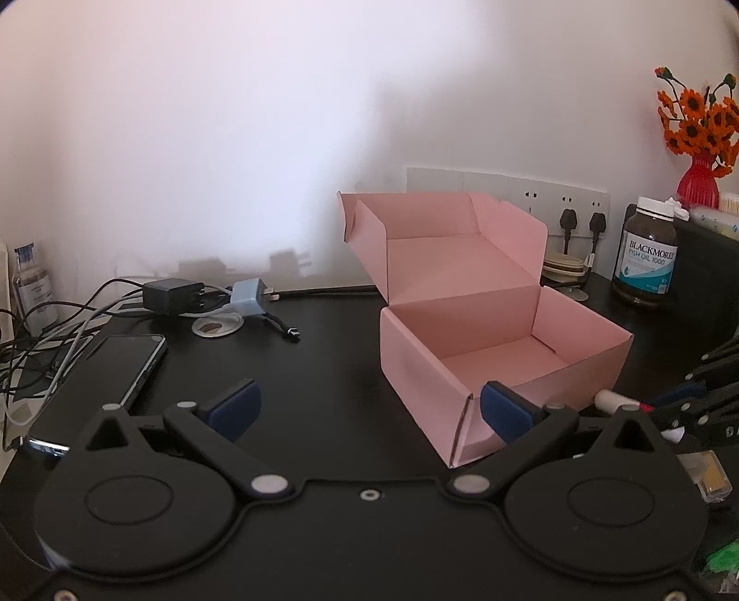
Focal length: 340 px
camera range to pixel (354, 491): 5.6 centimetres
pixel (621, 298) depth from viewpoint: 42.8 centimetres
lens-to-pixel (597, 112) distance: 45.8 centimetres
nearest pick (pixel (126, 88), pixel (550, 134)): pixel (126, 88)
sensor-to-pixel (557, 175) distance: 48.5 centimetres
